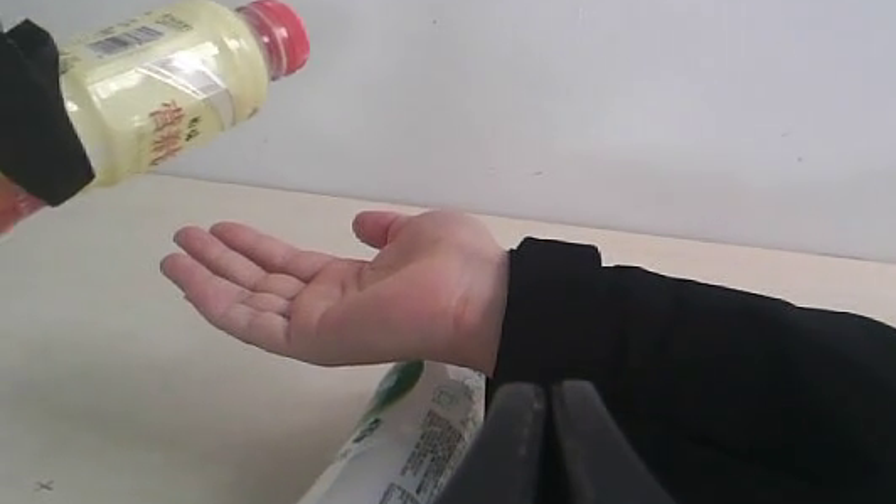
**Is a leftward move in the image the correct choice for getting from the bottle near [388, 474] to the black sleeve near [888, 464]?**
no

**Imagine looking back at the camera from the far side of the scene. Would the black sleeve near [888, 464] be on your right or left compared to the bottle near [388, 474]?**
left

